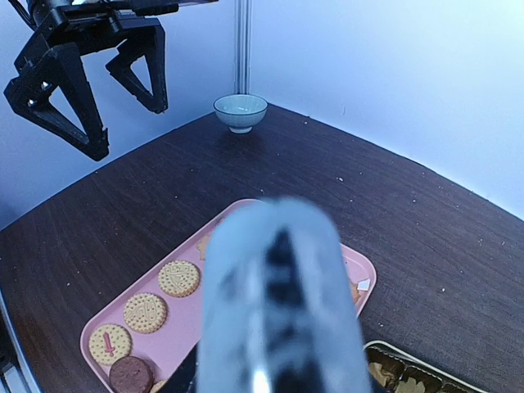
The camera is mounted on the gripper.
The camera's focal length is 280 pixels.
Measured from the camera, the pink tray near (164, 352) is 23.7 cm away.
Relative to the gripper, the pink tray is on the left.
